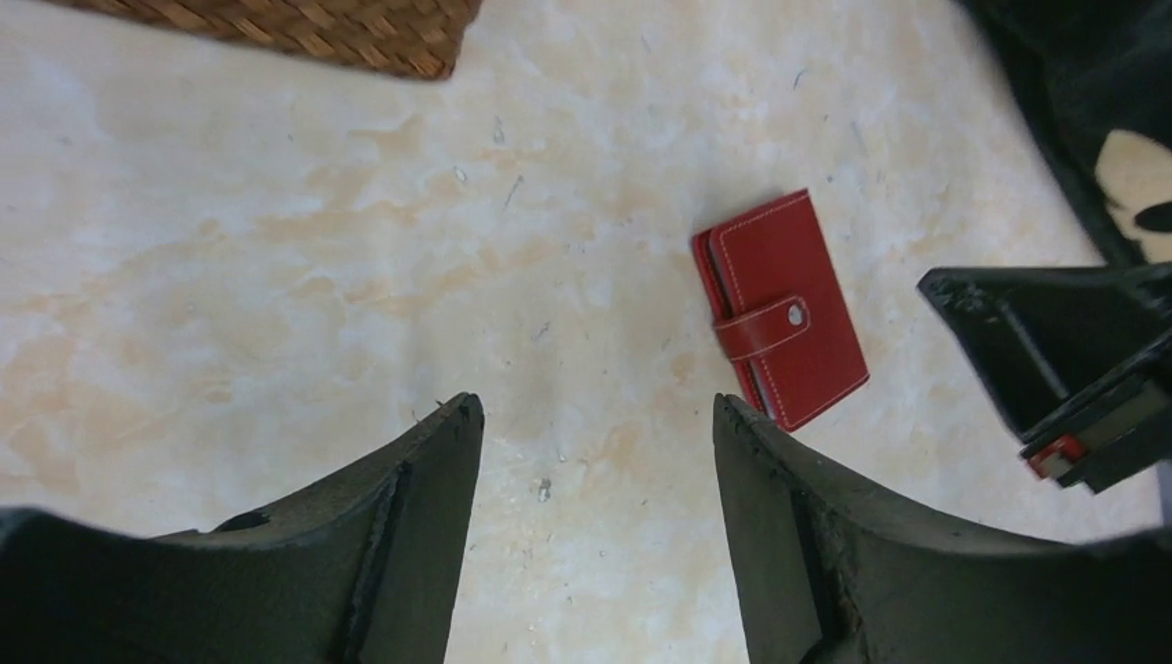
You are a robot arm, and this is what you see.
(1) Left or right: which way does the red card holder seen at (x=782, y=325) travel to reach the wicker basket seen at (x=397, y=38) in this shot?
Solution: left
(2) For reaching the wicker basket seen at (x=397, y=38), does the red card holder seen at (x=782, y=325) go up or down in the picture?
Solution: up
